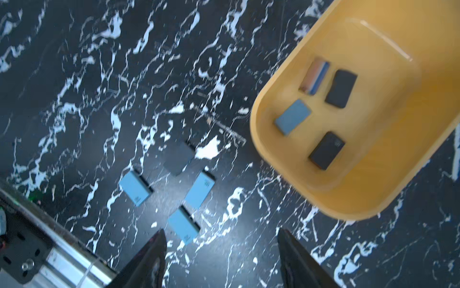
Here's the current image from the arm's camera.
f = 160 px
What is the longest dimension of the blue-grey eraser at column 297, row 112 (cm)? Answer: around 4.7 cm
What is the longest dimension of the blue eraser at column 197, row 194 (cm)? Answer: around 4.6 cm
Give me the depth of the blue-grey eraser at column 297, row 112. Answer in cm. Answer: around 21.8 cm
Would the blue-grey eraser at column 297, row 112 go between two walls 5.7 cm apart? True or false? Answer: true
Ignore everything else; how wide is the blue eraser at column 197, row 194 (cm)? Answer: around 2.4 cm
